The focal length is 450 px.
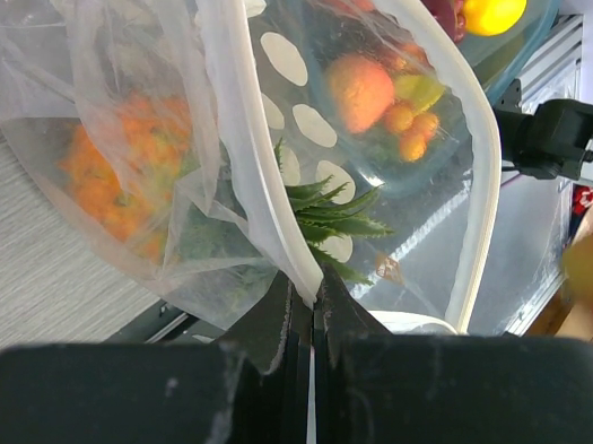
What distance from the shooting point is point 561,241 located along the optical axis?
0.919 m

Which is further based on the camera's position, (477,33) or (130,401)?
(477,33)

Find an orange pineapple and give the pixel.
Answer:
(115,168)

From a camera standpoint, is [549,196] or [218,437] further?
[549,196]

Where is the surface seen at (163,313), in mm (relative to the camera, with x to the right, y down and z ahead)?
(-115, 79, 392)

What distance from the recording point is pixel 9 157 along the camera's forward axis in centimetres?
27.6

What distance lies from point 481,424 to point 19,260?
330 millimetres

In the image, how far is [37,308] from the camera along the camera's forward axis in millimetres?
314

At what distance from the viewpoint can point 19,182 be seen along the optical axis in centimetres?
28.4

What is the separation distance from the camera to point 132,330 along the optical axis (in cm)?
37.5

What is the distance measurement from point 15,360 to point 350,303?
0.248 feet

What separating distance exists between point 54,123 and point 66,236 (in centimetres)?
8.2

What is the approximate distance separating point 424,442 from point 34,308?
34.3 cm

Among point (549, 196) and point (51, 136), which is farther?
point (549, 196)

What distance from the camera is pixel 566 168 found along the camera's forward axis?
0.467m

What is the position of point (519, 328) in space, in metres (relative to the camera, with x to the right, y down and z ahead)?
(0.467, 0.223, 0.909)

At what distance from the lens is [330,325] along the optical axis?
3.46 inches

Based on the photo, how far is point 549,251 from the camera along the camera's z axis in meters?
0.889
